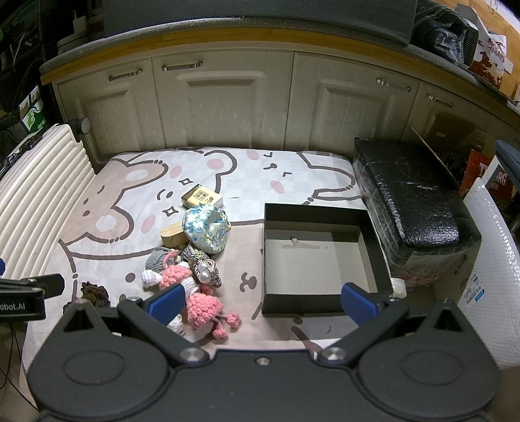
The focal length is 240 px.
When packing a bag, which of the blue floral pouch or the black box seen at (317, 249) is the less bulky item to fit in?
the blue floral pouch
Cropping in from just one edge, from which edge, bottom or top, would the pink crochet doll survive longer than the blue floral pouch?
top
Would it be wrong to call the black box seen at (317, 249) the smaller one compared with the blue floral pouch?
yes
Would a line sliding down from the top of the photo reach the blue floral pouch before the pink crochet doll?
yes
